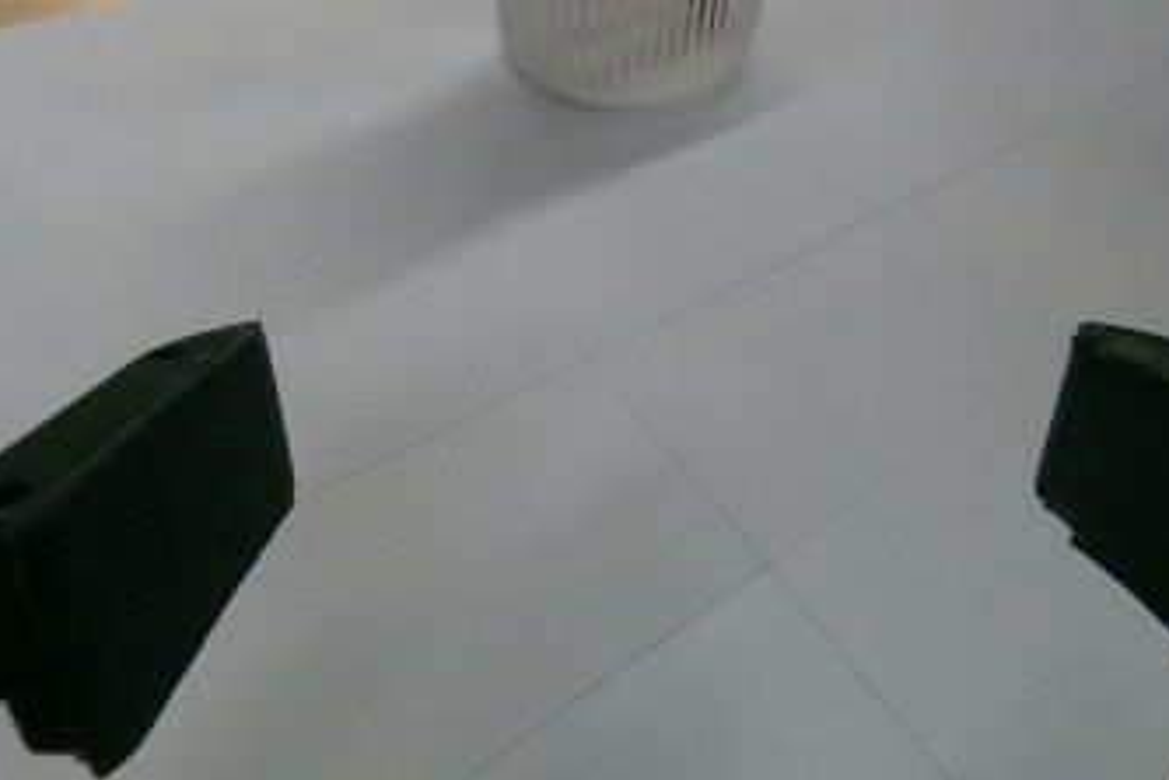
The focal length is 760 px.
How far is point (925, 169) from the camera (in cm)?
34.5
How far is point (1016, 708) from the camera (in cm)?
21.0
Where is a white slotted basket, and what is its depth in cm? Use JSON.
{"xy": [617, 54], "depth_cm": 32.2}
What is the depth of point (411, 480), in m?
0.233
